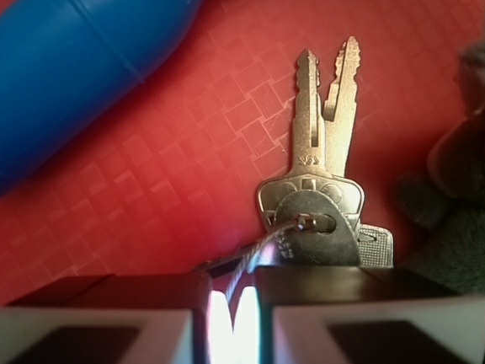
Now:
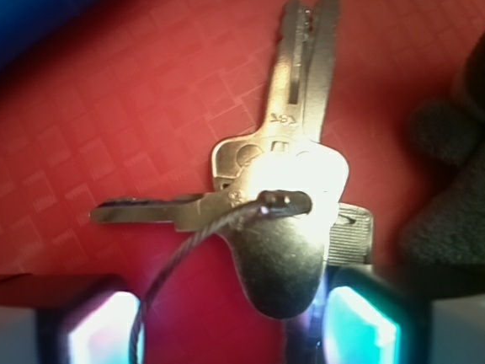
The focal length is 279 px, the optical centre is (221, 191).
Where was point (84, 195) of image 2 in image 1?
[158, 224]
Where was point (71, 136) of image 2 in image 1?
[142, 178]
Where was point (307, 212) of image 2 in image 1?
[332, 230]
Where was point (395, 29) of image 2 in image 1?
[405, 69]
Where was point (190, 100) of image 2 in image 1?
[237, 144]
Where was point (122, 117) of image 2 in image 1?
[183, 161]
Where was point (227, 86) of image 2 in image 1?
[267, 131]
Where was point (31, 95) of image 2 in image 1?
[105, 146]
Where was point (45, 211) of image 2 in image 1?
[127, 239]
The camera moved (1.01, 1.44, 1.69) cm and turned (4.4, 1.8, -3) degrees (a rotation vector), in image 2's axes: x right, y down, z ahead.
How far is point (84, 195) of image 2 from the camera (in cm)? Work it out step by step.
In image 1: (158, 224)
Lens distortion: small
With the camera's turn undone = (158, 224) rotated by (-4.4, -1.8, 3) degrees = (146, 243)
Parallax in x = 146 - 84 = 62 px
Pixels from centre = 146 - 221 = -75 px
Depth = (focal length · move right - pixels from centre · move ahead) / parallax = (279 · 1.01 - (-75) · 1.69) / 62 = (281.79 - (-126.75)) / 62 = 408.54 / 62 = 6.6 cm
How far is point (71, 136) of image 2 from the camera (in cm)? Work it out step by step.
In image 1: (142, 178)
Lens distortion: small
With the camera's turn undone = (142, 178) rotated by (-4.4, -1.8, 3) degrees = (133, 195)
Parallax in x = 133 - 71 = 62 px
Pixels from centre = 133 - 221 = -88 px
Depth = (focal length · move right - pixels from centre · move ahead) / parallax = (279 · 1.01 - (-88) · 1.69) / 62 = (281.79 - (-148.72)) / 62 = 430.51 / 62 = 6.9 cm
